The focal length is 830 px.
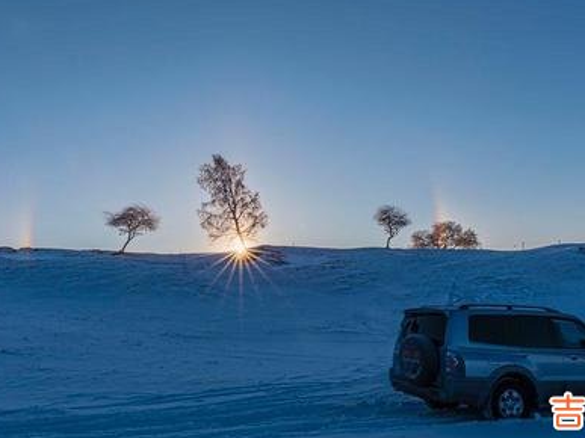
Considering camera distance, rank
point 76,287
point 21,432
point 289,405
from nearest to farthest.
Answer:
point 21,432
point 289,405
point 76,287

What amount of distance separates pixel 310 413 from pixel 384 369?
229 inches

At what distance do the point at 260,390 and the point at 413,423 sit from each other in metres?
4.13

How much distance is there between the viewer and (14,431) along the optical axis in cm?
1181

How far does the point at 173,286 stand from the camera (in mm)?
36646

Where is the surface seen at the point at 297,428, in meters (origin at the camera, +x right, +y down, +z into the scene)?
(0.07, 3.10, 12.27)

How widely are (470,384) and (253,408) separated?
377 centimetres

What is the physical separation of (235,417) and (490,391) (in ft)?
13.1

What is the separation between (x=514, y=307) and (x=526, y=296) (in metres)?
22.7

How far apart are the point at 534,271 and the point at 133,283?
64.1 ft

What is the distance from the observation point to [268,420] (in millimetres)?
12931

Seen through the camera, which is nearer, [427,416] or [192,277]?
[427,416]

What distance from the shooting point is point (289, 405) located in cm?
1433

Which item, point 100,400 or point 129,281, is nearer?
point 100,400

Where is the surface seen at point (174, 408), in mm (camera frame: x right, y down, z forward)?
(-1991, 3203, 13945)

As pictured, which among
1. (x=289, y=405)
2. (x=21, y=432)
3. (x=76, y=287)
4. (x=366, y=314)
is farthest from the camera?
(x=76, y=287)

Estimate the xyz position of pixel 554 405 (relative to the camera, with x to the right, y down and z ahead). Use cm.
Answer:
(368, 263, 1178)

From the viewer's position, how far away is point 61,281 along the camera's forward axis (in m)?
37.4

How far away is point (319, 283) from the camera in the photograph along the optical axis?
38.7 m

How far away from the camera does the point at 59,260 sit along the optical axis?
43.4 m

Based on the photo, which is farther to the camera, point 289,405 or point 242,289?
point 242,289

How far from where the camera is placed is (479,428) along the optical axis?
11803 millimetres

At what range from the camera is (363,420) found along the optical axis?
42.5 feet
